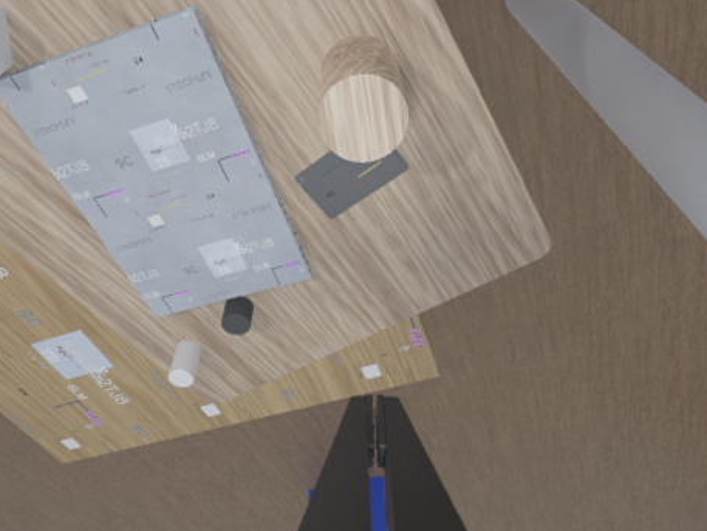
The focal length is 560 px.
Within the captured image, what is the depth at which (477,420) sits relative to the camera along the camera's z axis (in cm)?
216.5

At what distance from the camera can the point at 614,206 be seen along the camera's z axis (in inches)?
62.76

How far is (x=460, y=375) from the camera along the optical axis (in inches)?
78.93

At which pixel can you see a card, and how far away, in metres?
[347,180], 0.494 metres

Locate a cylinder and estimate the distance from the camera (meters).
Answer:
(361, 99), 0.367 meters

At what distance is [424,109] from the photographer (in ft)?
1.50

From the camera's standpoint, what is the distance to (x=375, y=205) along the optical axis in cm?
51.1

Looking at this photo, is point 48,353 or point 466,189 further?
point 48,353

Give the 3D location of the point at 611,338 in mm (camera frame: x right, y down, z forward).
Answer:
(866, 249, 1906)

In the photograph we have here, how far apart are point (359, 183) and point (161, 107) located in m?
0.17

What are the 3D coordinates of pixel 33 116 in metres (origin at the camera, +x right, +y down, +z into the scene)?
(-0.251, -0.115, 0.440)

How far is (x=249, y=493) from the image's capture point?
8.074 ft

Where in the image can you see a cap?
(237, 316)

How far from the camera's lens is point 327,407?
2103 millimetres

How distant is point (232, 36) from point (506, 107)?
1116mm

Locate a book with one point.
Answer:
(161, 163)

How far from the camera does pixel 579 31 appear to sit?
0.92 meters

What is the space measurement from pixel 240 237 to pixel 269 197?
0.169 feet

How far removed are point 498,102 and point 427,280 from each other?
3.205 feet
